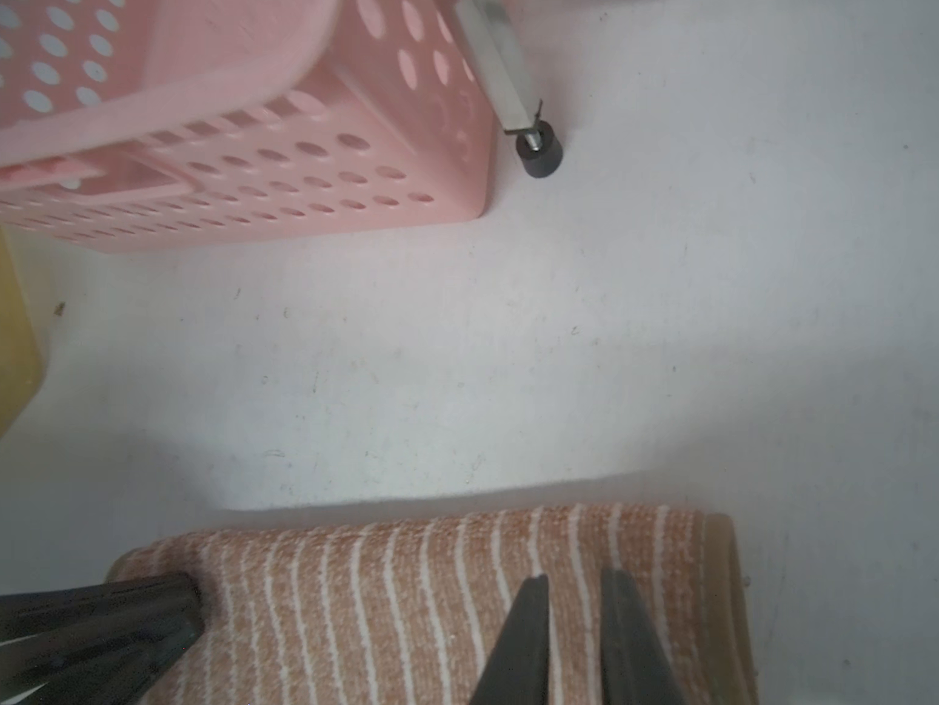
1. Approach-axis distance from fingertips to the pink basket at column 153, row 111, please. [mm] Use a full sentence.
Along the tool axis, the pink basket at column 153, row 111 sits beyond the tool tip by 50 mm.
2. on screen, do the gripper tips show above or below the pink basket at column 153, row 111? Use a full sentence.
In the image, the gripper tips are below the pink basket at column 153, row 111.
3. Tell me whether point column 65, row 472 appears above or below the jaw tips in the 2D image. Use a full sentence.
In the 2D image, point column 65, row 472 is above the jaw tips.
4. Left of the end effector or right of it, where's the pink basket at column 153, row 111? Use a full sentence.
Measured against the claw, the pink basket at column 153, row 111 lies left.
